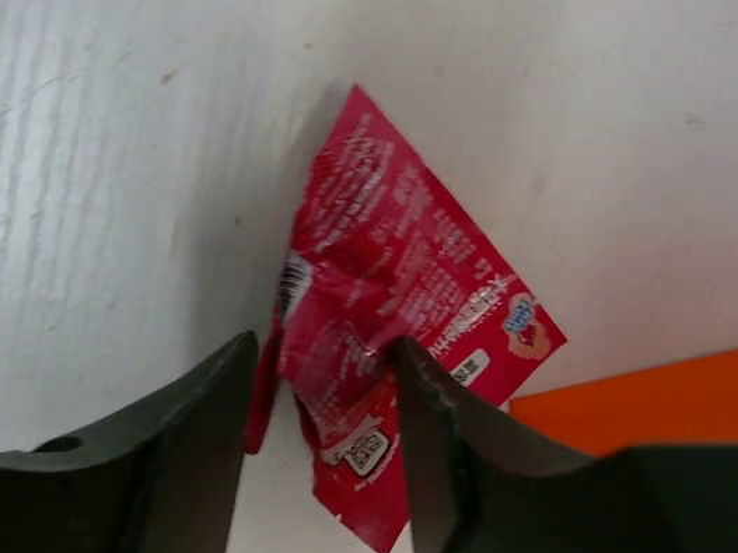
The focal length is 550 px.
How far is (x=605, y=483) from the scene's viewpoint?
0.04 metres

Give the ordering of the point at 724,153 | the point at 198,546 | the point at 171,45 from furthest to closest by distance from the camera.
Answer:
the point at 724,153
the point at 171,45
the point at 198,546

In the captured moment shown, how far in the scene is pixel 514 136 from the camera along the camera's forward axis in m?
0.15

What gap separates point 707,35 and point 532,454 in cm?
14.9

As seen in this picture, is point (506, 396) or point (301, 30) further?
point (506, 396)

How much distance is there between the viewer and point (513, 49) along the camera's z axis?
0.15 m

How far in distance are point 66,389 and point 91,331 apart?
0.058 ft

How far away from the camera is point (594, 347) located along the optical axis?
0.18 meters

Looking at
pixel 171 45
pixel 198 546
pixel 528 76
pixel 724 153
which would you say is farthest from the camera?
pixel 724 153

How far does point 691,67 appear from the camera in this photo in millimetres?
163

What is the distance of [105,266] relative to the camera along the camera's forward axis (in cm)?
13.3

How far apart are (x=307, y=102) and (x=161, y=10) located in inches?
1.50

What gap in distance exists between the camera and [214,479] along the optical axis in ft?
0.34

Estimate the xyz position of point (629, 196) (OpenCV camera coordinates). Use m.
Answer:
(0.079, -0.024, 0.169)

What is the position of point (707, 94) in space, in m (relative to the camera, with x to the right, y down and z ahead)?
(0.101, -0.054, 0.167)

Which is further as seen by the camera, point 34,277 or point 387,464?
point 387,464

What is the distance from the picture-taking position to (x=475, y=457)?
70 millimetres

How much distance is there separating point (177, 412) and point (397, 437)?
3.43 inches

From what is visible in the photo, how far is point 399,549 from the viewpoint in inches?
7.18

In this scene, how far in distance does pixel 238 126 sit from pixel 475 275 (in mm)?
76

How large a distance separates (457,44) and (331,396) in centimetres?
9.5

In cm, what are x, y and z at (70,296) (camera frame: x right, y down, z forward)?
(-7.4, 0.5, 13.2)

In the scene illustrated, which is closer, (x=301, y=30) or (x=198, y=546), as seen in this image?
(x=198, y=546)
